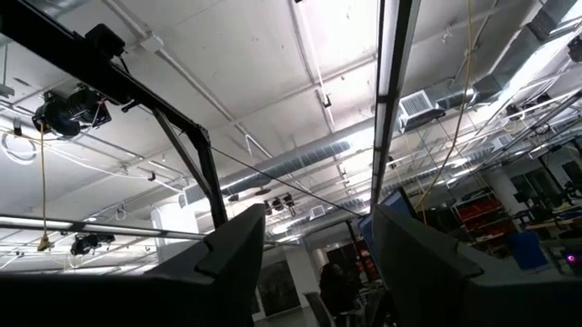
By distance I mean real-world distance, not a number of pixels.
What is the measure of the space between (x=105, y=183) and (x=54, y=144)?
909mm

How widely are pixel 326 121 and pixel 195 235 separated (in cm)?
248.2

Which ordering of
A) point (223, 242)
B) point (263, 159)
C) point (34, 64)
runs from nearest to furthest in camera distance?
1. point (223, 242)
2. point (34, 64)
3. point (263, 159)

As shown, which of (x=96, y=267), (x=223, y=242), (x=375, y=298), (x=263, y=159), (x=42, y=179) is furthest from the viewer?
(x=96, y=267)

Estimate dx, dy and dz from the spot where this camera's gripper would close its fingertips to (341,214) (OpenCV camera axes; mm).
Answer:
(936, 918, 5420)

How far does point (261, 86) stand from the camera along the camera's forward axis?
292.3cm

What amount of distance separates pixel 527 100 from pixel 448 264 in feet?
19.807

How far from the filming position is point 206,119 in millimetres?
3117

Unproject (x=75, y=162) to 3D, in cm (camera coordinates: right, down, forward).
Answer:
(-221.5, -2.7, 300.9)

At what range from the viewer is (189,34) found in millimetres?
2194

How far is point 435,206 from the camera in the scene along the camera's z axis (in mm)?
5698

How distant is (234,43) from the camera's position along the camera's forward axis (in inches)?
93.50

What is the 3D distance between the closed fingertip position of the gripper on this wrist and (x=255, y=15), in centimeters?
240.8

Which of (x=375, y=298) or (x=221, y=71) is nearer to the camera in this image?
(x=375, y=298)

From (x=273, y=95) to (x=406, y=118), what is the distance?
1.795 m

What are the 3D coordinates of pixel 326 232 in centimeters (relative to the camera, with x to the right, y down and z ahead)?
(65.3, 123.6, 535.5)

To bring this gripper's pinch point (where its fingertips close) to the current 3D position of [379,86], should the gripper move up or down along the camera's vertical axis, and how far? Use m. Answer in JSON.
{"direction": "up", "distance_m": 0.594}

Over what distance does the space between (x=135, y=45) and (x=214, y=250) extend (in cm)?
251.8

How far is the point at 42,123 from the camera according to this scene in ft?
7.325

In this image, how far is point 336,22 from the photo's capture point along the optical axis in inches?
97.91

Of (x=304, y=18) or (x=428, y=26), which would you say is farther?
(x=428, y=26)

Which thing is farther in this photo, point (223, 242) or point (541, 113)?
point (541, 113)

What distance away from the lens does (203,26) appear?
2173 millimetres

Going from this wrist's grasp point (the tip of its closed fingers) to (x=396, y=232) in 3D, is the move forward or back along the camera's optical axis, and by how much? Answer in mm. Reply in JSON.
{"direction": "back", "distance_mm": 24}

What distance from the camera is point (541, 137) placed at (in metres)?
5.439

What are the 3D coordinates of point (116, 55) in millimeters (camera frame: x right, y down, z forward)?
(-353, -221, 596)

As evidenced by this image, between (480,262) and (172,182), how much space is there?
13.867 ft
